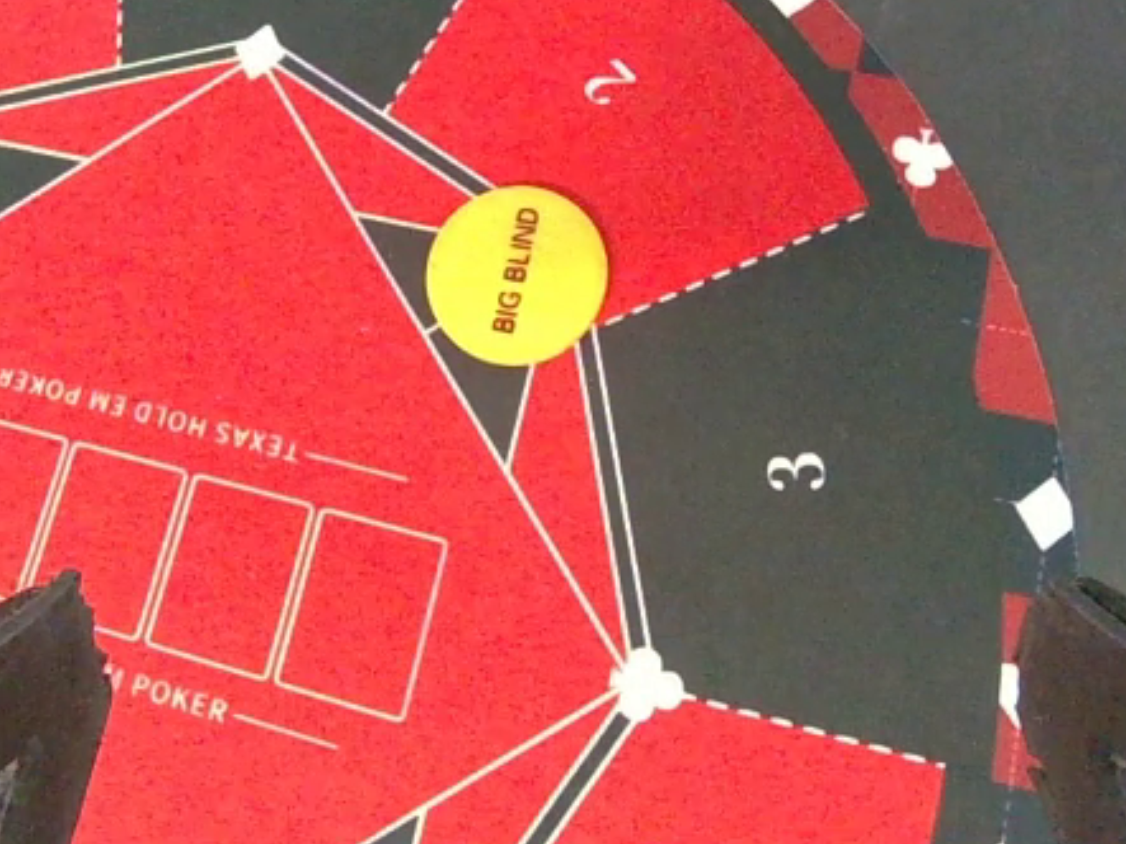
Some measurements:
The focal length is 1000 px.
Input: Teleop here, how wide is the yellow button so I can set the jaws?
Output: ~4.8 cm
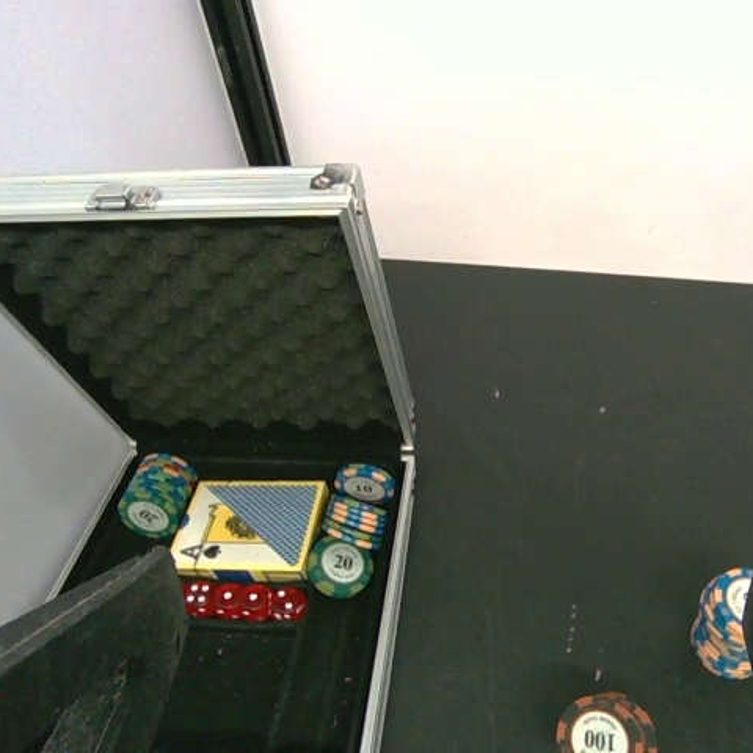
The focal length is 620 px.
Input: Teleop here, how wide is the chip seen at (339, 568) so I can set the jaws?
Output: ~3.8 cm
